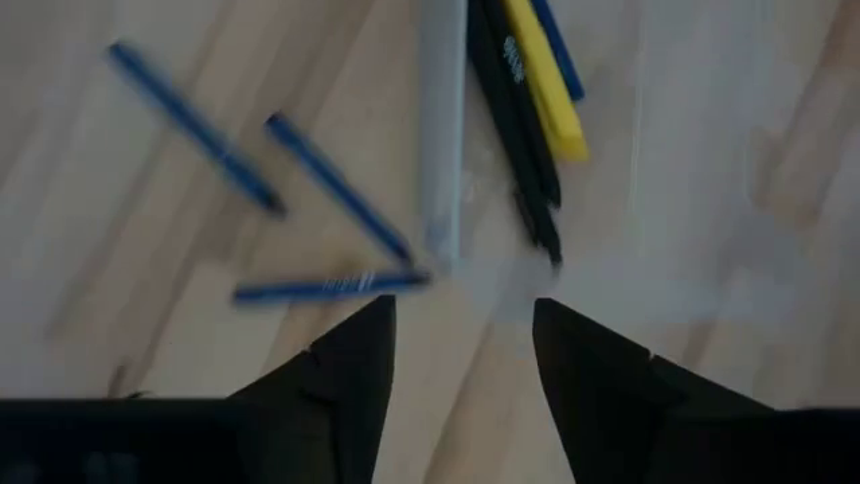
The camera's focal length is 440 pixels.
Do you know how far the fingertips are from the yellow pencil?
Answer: About 14.4 cm
